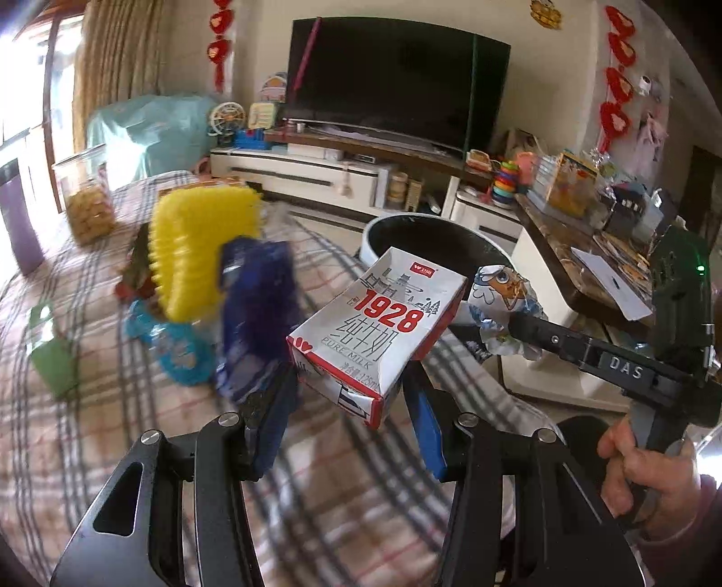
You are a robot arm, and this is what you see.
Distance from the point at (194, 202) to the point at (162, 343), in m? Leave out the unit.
0.111

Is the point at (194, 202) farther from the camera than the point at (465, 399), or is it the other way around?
point at (465, 399)

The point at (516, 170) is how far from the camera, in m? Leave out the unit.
1.059

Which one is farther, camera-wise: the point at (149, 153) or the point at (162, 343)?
point at (149, 153)

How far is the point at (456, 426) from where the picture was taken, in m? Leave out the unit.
0.073

